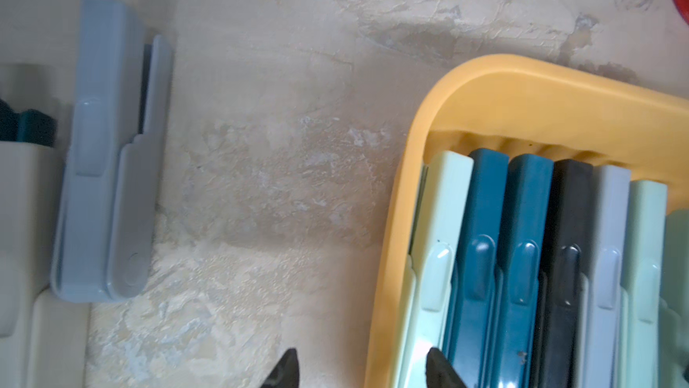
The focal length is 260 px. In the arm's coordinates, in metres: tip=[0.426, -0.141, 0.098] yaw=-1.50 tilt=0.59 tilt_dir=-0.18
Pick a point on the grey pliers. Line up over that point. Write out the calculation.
Grey pliers: pixel (110, 163)
Going straight down, the gripper lands at: (365, 350)
Offset right in the image: about -0.122 m
Offset up in the image: about 0.075 m
Image right, in the arm's axes = (cos(yaw), sin(yaw)) = (cos(-1.50), sin(-1.50)) = (0.071, -0.997)
Image up, in the arm's axes = (-sin(yaw), cos(yaw)) = (0.997, 0.071)
Move = offset right * image right + offset up * image up = -0.122 * (0.071, -0.997) + 0.075 * (0.997, 0.071) = (0.066, 0.127) m
Goal = tip + move = (0.426, -0.141) + (0.066, 0.127) = (0.492, -0.014) m
Distance to move = sqrt(0.066^2 + 0.127^2) = 0.143 m
Lined up before moving (within 0.02 m)? 0.143 >= 0.02, so no
